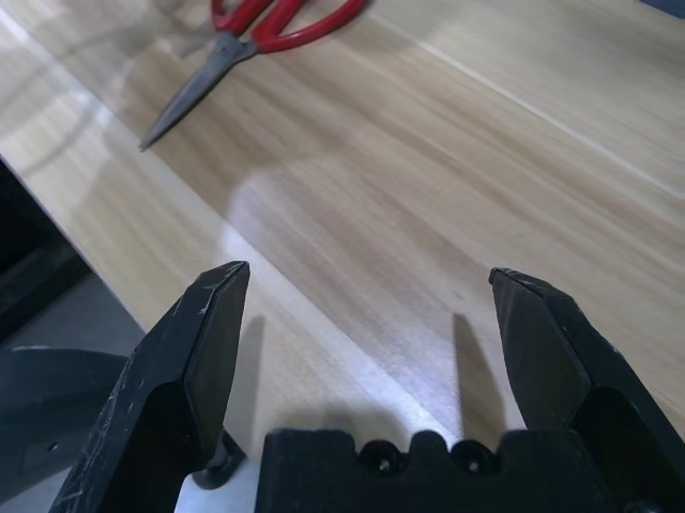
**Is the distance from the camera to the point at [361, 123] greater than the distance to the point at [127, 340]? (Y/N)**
N

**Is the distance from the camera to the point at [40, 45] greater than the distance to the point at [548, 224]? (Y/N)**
Y

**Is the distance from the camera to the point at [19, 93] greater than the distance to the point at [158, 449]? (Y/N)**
Y

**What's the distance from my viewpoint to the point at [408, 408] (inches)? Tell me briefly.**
Estimated at 5.7 inches.

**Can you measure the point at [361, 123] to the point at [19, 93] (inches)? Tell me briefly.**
Looks like 7.4 inches.

